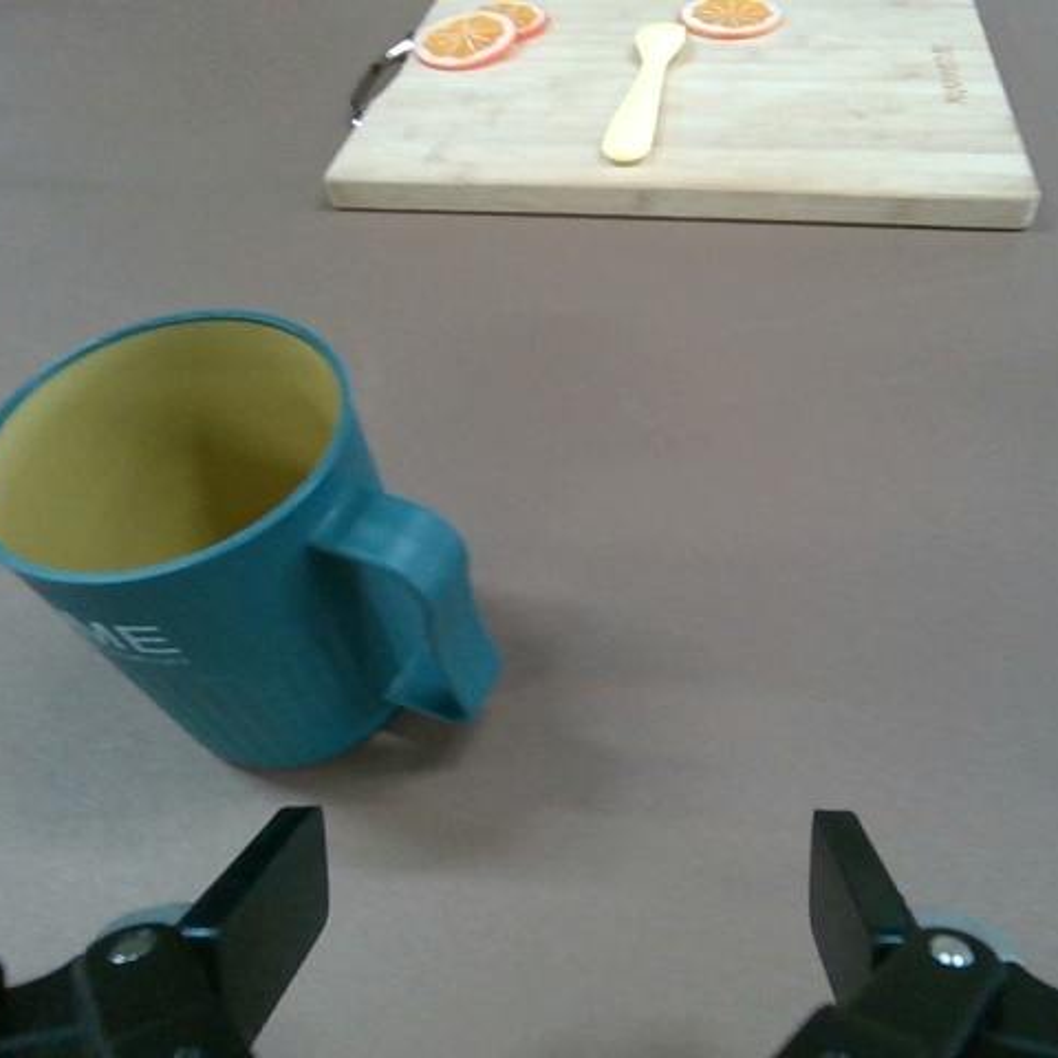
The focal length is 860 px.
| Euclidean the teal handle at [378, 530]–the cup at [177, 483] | 8.8 cm |
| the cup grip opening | 7.1 cm |
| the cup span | 12.0 cm |
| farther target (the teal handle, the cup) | the cup |
